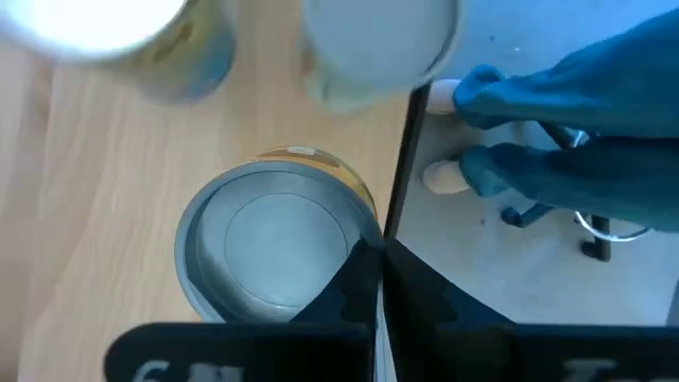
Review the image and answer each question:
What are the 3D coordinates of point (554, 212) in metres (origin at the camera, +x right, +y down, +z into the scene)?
(0.792, 0.068, 1.275)

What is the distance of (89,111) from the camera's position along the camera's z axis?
0.614 ft

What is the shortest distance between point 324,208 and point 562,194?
80.6 cm

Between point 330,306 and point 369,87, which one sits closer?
point 330,306

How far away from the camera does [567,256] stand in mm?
1314

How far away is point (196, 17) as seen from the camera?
114 mm

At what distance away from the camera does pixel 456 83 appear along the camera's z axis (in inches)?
41.01

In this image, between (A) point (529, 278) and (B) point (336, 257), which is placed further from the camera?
(A) point (529, 278)

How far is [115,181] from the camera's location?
7.61 inches

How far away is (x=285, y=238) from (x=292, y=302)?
0.025 meters

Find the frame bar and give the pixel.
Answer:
(406, 151)

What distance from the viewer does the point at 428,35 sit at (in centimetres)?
13.9

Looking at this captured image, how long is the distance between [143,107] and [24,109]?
0.093 metres

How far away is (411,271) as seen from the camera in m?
0.080

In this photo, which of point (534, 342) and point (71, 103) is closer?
point (534, 342)

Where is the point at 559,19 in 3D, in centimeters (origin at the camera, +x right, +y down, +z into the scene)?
(75.7, -61.0, 118.3)

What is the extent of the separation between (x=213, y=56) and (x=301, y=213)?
0.316ft

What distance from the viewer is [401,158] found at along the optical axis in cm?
27.6
